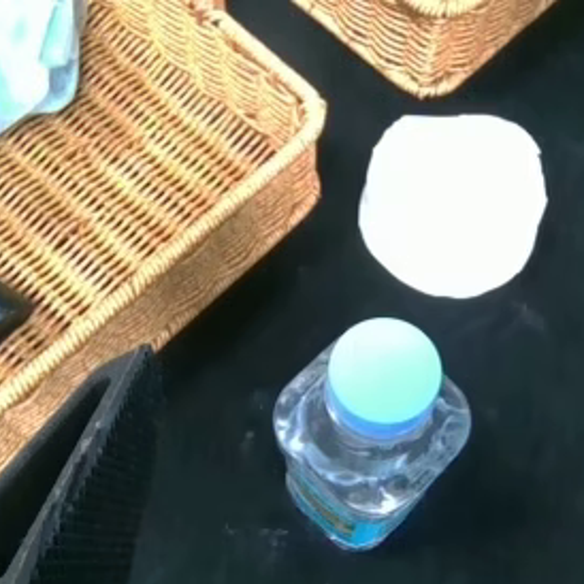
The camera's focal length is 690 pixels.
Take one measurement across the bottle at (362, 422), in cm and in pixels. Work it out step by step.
Actual span ≈ 5.5 cm
Endpoints: (306, 366), (427, 487)
Span in pixels = √((427 - 306)² + (487 - 366)²) = 171 px
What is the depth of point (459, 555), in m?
0.333
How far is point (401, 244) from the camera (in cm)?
36.0
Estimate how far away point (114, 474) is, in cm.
10.1
